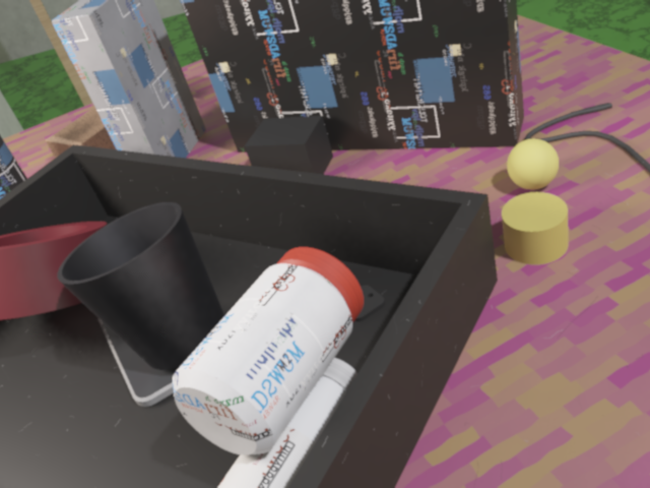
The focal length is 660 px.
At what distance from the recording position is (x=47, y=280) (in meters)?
0.467

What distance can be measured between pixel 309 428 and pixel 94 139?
1.603 ft

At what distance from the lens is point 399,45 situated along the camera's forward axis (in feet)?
1.820

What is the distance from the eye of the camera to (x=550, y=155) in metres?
0.503

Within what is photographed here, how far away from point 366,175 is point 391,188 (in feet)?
0.531

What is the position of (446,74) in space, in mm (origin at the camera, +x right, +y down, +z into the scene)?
(103, -143, 558)

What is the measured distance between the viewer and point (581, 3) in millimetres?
2417

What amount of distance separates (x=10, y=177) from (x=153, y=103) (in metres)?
0.154

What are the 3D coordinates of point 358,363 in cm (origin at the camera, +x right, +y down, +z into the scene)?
(2.2, 7.7, 42.8)

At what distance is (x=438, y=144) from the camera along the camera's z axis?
1.988ft

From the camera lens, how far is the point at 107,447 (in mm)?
427

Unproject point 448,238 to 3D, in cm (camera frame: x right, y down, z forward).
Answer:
(7.3, -0.3, 39.0)

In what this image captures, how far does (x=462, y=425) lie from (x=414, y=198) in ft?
0.477

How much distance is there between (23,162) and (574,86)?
62.6 cm

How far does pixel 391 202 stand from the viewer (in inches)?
17.49

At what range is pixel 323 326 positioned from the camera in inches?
13.54

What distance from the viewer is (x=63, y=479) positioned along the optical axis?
0.416 m
